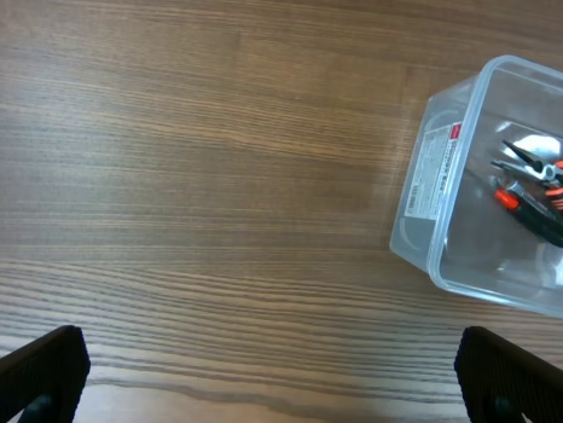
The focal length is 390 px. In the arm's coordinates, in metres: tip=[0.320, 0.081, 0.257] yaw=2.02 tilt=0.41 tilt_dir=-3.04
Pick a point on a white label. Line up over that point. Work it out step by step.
White label: pixel (439, 140)
Going straight down, the gripper lands at: (230, 222)
Gap right in the image ≈ 0.173 m
Gap up in the image ≈ 0.075 m
Image right, in the arm's axes = (cos(yaw), sin(yaw)) = (cos(2.02), sin(2.02)) = (-0.434, 0.901)
Image up, in the arm's axes = (-sin(yaw), cos(yaw)) = (-0.901, -0.434)
Move = gap right * image right + gap up * image up = 0.173 * (-0.434, 0.901) + 0.075 * (-0.901, -0.434) = (-0.143, 0.123) m
Target = tip + move = (0.320, 0.081) + (-0.143, 0.123) = (0.177, 0.204) m
Length of the move = sqrt((-0.143)^2 + 0.123^2) = 0.189 m
Already lined up (within 0.02 m)? 0.189 >= 0.02, so no
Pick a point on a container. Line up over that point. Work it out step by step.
Container: pixel (524, 104)
Going straight down, the gripper lands at: (230, 222)
Gap right in the image ≈ 0.279 m
Gap up in the image ≈ 0.115 m
Image right, in the arm's axes = (cos(yaw), sin(yaw)) = (cos(2.02), sin(2.02)) = (-0.434, 0.901)
Image up, in the arm's axes = (-sin(yaw), cos(yaw)) = (-0.901, -0.434)
Move = gap right * image right + gap up * image up = 0.279 * (-0.434, 0.901) + 0.115 * (-0.901, -0.434) = (-0.225, 0.201) m
Target = tip + move = (0.320, 0.081) + (-0.225, 0.201) = (0.095, 0.282) m
Length of the move = sqrt((-0.225)^2 + 0.201^2) = 0.302 m
Already lined up (within 0.02 m)? 0.302 >= 0.02, so no
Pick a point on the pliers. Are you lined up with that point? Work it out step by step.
Pliers: pixel (549, 173)
Going straight down, the gripper lands at: (230, 222)
Gap right in the image ≈ 0.320 m
Gap up in the image ≈ 0.050 m
Image right, in the arm's axes = (cos(yaw), sin(yaw)) = (cos(2.02), sin(2.02)) = (-0.434, 0.901)
Image up, in the arm's axes = (-sin(yaw), cos(yaw)) = (-0.901, -0.434)
Move = gap right * image right + gap up * image up = 0.320 * (-0.434, 0.901) + 0.050 * (-0.901, -0.434) = (-0.184, 0.267) m
Target = tip + move = (0.320, 0.081) + (-0.184, 0.267) = (0.136, 0.348) m
Length of the move = sqrt((-0.184)^2 + 0.267^2) = 0.324 m
Lined up (within 0.02 m)? 0.324 >= 0.02, so no
